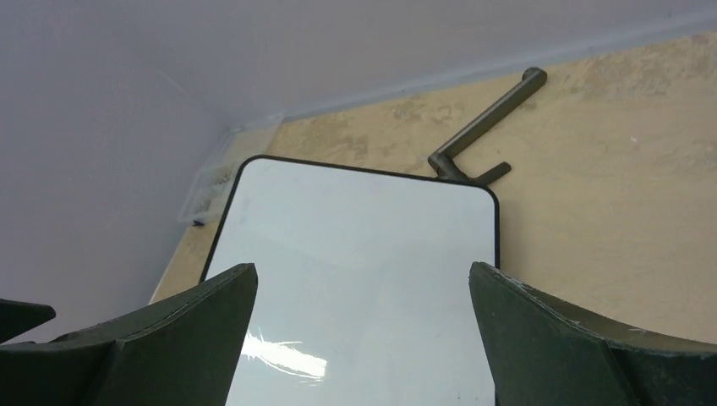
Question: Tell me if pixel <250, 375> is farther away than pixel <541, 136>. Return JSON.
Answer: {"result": false}

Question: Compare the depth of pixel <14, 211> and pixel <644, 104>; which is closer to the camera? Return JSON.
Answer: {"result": "pixel <644, 104>"}

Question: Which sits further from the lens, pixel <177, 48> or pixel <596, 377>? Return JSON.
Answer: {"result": "pixel <177, 48>"}

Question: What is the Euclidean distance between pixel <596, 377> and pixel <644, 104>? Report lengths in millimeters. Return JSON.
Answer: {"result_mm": 466}

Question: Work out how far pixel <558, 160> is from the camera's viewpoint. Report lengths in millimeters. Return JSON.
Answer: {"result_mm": 433}

